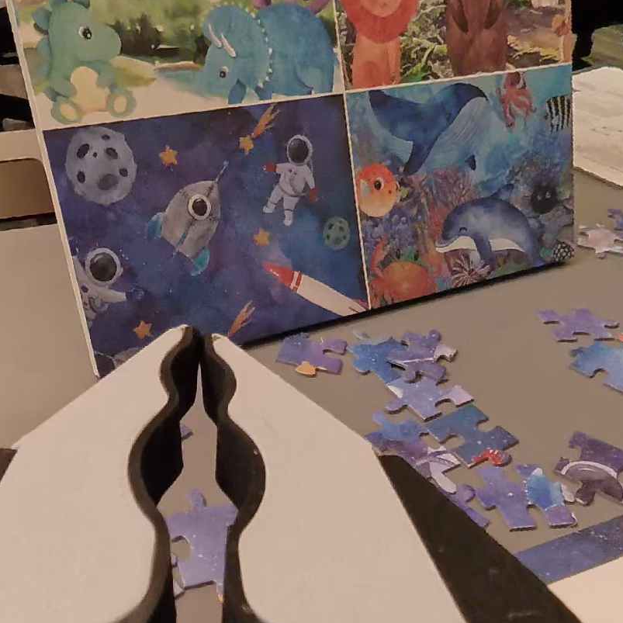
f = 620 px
Prompt: Where along the depth axis is the upright picture board @ column 271, row 69, counting from the camera in mm? Return JSON.
Response: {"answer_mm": 314}

Prompt: Is the surface at column 399, row 481 nearer the camera than the surface at column 219, row 204, or is it the reverse? Return JSON.
Response: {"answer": "surface at column 399, row 481"}

Prompt: As seen in the photo, which lies farther from the camera: the surface at column 43, row 136 or the surface at column 505, row 315? Return JSON.
Response: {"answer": "surface at column 505, row 315"}

Prompt: distance camera the surface at column 510, row 299
Answer in mm. Return JSON.
Response: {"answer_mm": 385}

Prompt: Distance of the surface at column 43, row 136 relative to the upright picture board @ column 271, row 69 in mm? Return JSON.
Response: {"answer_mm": 113}

